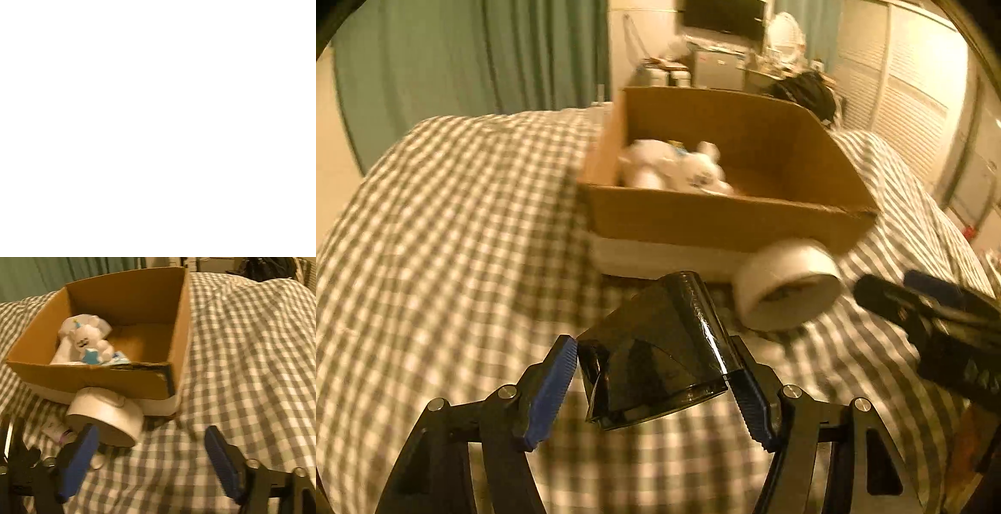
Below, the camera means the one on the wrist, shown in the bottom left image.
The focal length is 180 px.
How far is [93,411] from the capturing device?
0.14 metres

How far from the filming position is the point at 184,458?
0.16 m

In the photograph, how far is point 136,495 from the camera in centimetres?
14.4

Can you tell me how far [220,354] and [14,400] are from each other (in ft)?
1.15

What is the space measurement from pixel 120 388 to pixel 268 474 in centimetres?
13.1

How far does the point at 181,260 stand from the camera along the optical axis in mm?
1411

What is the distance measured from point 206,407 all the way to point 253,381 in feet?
0.20

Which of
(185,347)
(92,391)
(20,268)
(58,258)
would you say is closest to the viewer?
(92,391)

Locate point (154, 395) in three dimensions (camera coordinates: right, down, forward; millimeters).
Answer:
(-3, 9, 161)

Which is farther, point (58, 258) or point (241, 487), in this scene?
point (58, 258)

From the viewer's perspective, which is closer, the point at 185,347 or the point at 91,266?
the point at 185,347

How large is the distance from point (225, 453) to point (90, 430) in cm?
7.6

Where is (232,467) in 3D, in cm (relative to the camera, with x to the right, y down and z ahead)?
(3.5, 3.9, 7.2)

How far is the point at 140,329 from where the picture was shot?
0.31 m

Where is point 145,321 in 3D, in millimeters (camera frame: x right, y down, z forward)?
(-23, -117, 314)

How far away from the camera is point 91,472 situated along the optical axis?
181mm

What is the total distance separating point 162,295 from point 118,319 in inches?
3.94

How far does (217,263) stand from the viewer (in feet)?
4.76

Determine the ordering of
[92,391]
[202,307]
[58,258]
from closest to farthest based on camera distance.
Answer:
[92,391] < [202,307] < [58,258]

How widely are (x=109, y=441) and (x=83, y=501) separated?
3.10 inches

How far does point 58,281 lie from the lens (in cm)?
140.7

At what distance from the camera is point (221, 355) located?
0.792 feet

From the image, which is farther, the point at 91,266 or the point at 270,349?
the point at 91,266
